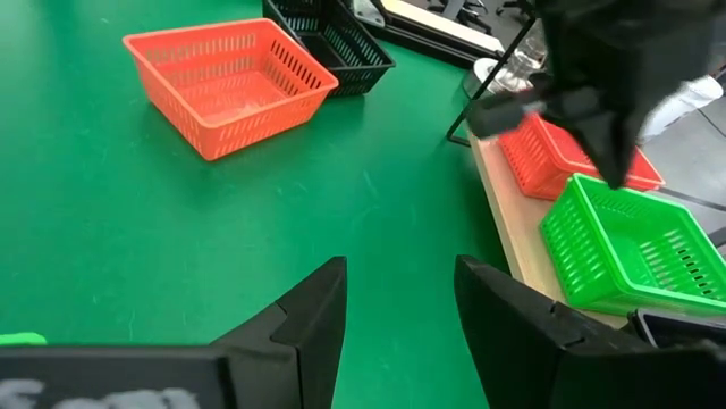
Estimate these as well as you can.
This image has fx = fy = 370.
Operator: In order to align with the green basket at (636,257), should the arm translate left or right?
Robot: Right.
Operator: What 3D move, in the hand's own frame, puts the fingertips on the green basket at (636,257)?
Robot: 271 millimeters right, 124 millimeters down, 238 millimeters forward.
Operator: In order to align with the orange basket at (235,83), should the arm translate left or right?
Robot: Left.
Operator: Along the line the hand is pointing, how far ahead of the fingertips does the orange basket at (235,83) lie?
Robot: 309 millimeters.
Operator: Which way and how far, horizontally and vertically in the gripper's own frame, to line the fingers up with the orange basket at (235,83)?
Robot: 145 millimeters left, 42 millimeters up.
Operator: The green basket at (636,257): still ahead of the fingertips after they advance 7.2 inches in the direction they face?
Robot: Yes.
